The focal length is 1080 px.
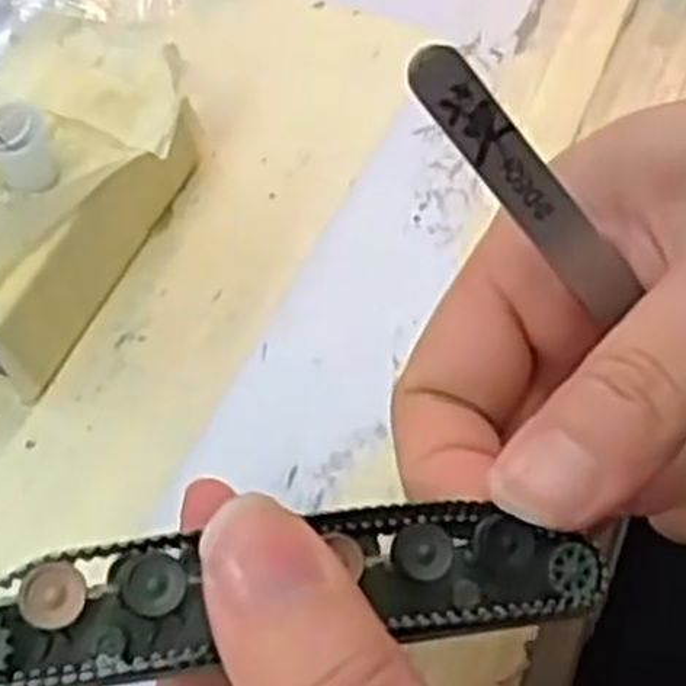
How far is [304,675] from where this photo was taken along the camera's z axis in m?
0.134

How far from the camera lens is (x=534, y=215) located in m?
0.174

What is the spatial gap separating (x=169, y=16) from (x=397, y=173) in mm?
86

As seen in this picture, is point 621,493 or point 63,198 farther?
point 63,198

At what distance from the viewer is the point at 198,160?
0.929 feet

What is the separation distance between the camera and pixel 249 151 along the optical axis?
28.4cm

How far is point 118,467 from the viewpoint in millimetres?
246

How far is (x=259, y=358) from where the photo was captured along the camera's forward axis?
0.840ft

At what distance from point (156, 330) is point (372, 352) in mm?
53

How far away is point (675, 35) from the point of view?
0.289 metres

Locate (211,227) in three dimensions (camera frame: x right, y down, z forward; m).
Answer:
(-0.033, -0.030, 0.275)

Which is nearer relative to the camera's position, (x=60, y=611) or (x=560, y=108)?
(x=60, y=611)

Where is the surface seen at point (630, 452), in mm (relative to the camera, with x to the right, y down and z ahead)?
(43, 16, 162)

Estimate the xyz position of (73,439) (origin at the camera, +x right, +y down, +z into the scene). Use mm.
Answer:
(-61, 22, 250)

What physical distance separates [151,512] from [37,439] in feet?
0.108

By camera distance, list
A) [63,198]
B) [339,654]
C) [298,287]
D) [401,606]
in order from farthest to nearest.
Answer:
[298,287] → [63,198] → [401,606] → [339,654]

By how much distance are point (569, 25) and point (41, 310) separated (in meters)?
0.162

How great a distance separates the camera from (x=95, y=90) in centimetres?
25.4

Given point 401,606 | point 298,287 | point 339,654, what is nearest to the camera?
point 339,654

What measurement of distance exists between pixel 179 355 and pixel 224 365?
1.1cm

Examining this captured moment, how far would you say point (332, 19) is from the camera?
1.002ft

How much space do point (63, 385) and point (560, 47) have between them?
159mm
